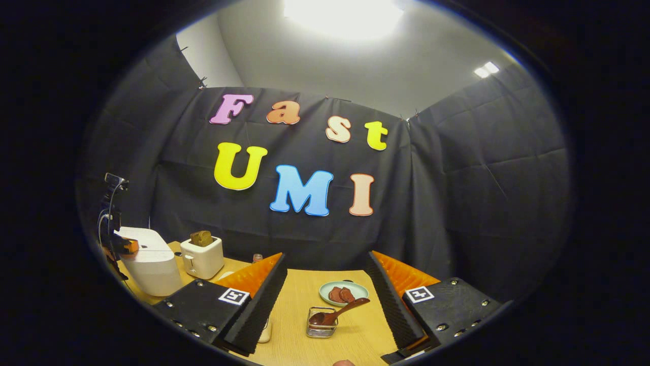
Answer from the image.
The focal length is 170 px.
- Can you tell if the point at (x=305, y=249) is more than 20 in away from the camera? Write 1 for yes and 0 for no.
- 1
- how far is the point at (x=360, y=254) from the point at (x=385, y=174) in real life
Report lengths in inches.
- 25.2 in
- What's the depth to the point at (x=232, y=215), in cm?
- 83.1 cm
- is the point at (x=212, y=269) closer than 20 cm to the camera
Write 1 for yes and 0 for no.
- 0
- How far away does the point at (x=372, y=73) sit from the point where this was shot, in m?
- 1.854 m
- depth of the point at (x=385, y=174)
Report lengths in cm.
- 110.0 cm
